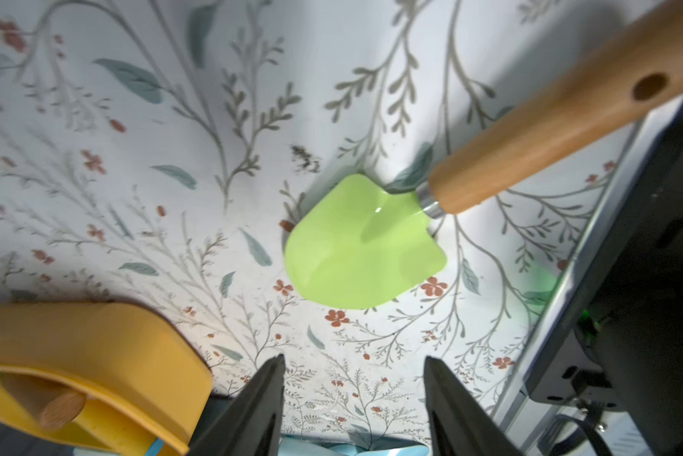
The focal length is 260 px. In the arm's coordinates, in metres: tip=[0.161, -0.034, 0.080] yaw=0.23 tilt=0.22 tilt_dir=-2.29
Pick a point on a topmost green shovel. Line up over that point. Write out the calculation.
Topmost green shovel: pixel (364, 251)
Spot straight below the gripper: (379, 249)
Gap right in the image ≈ -0.009 m
Gap up in the image ≈ -0.004 m
Image right, in the arm's axes = (cos(yaw), sin(yaw)) = (cos(0.23), sin(0.23)) = (0.974, 0.228)
Image up, in the arm's axes = (-sin(yaw), cos(yaw)) = (-0.228, 0.974)
Move = gap right · image right + gap up · image up = -0.009 · (0.974, 0.228) + (-0.004) · (-0.228, 0.974) = (-0.008, -0.006) m
Goal = tip + move = (0.161, -0.034) + (-0.008, -0.006) = (0.153, -0.040) m
Length of the move = √((-0.008)² + (-0.006)²) = 0.010 m
Lined up already (within 0.02 m)? 0.010 < 0.02, so yes
